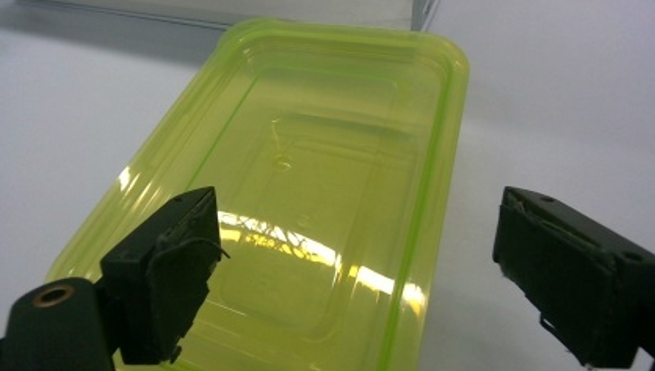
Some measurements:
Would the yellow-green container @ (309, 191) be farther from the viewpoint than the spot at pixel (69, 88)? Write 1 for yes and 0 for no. 0
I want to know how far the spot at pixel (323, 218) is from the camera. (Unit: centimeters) Depth: 16.4 centimeters.
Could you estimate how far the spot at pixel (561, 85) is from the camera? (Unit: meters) I'd estimate 0.189 meters.
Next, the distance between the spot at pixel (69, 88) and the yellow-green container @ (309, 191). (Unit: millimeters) The distance is about 202 millimeters.
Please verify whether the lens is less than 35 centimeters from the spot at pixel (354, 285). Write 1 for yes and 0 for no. 1
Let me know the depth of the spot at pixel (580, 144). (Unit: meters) The spot at pixel (580, 144) sits about 0.169 meters away.
